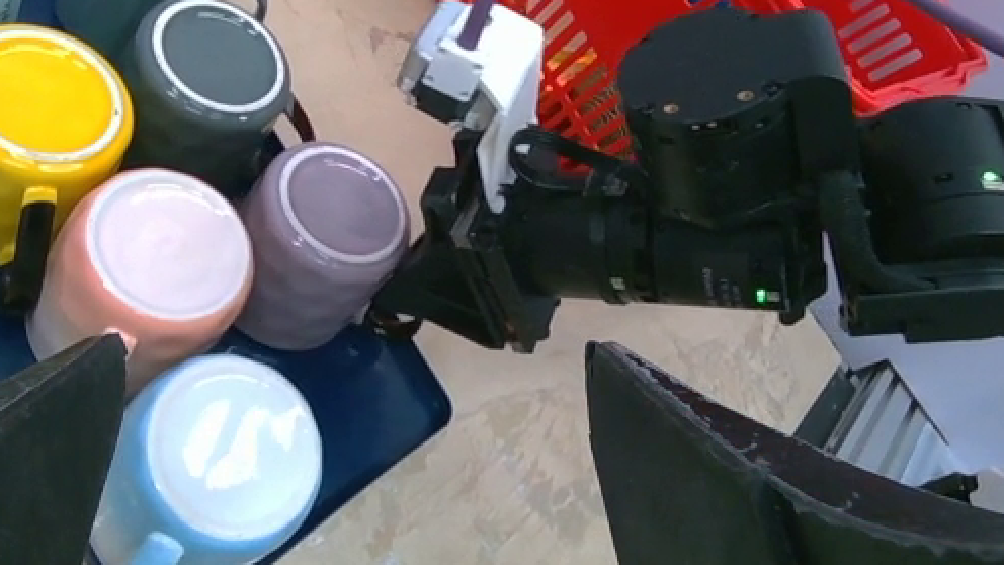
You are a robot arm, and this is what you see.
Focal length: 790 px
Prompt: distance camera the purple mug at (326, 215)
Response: About 39.4 cm.

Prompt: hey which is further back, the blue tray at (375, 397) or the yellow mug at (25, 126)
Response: The blue tray.

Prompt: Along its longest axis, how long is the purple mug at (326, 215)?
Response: About 11.5 cm.

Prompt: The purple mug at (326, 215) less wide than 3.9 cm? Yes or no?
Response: No.

